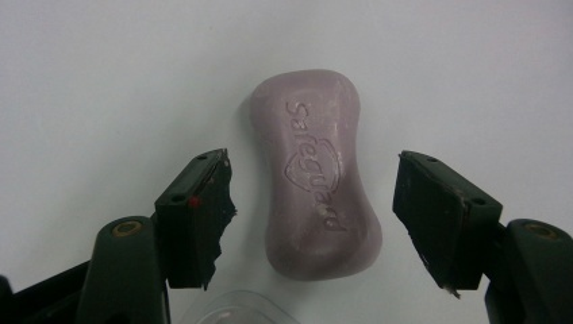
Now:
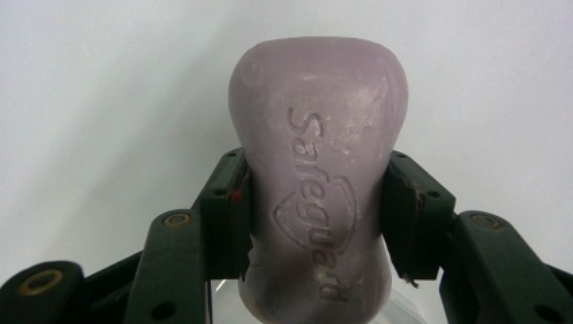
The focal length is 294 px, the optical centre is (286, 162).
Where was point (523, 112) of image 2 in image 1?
[516, 173]
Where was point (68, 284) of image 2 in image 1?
on the gripper
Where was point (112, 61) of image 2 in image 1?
[69, 135]
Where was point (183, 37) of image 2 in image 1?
[145, 108]
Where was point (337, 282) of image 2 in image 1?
moved
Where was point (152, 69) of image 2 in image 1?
[110, 142]
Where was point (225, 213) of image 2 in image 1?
on the gripper
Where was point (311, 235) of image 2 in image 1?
moved
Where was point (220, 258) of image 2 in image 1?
on the gripper
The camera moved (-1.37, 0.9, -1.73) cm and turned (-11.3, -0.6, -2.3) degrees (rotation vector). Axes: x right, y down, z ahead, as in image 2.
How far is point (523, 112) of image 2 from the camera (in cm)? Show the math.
Same point in image 1: (516, 173)
Lens distortion: small
Without the rotation = (516, 173) rotated by (11.3, 0.6, 2.3) degrees = (524, 124)
Shift in y = 124 − 112 = 12 px
Pixels from centre = 124 − 162 = -38 px
Depth = (focal length × move down − pixels from centre × move ahead) ÷ shift = (294 × 0.9 − (-38) × (-1.73)) ÷ 12 = (264.6 − 65.74) ÷ 12 = 198.86 ÷ 12 = 16.6 cm
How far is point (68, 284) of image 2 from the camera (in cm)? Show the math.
Same point in image 1: it moves with the camera, so can't triangulate
Depth by eye ≈ 5.3 cm
